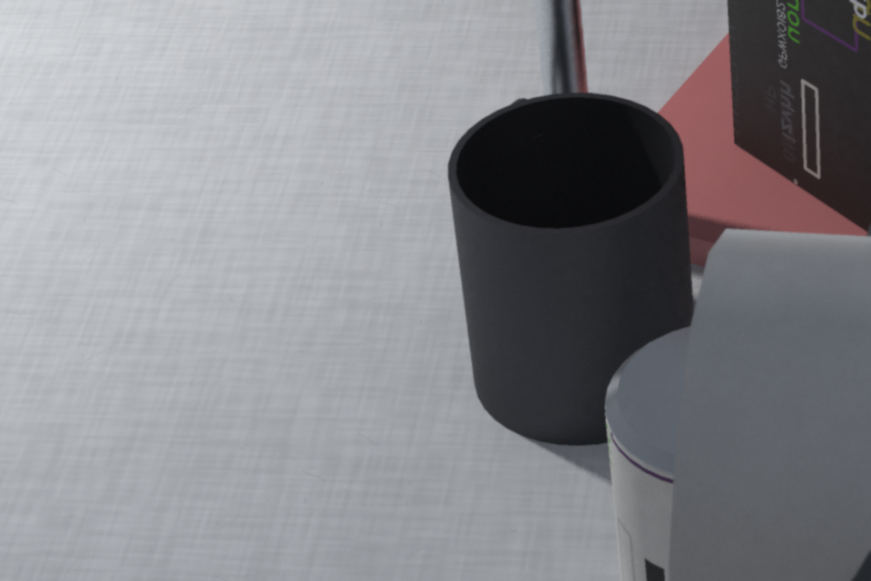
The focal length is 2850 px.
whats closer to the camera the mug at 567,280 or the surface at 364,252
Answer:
The mug at 567,280 is closer.
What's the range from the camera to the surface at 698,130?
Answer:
116.5 cm or so.
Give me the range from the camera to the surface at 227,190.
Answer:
I'd say 119.0 cm.
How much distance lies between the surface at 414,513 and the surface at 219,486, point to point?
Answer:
Roughly 7.6 cm.
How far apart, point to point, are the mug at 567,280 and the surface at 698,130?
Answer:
Roughly 19.1 cm in a straight line.
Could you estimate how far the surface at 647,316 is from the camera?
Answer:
It's about 101.5 cm away.
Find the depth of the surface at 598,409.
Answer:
It's about 103.3 cm away.
